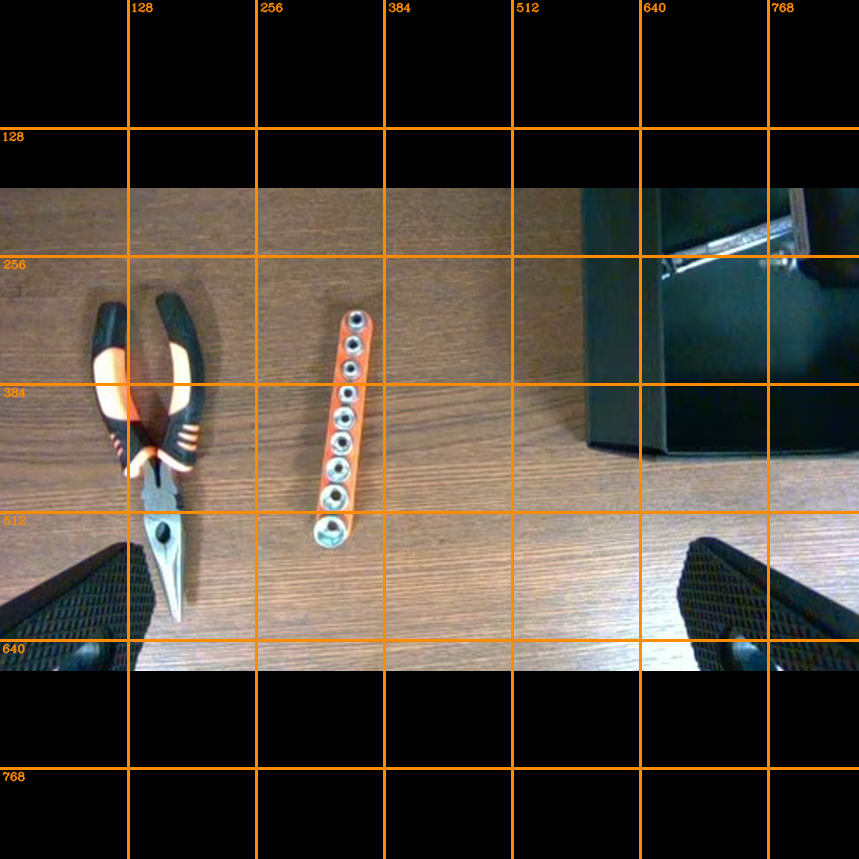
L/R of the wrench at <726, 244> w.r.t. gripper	right
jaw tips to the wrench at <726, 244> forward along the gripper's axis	23.9 centimetres
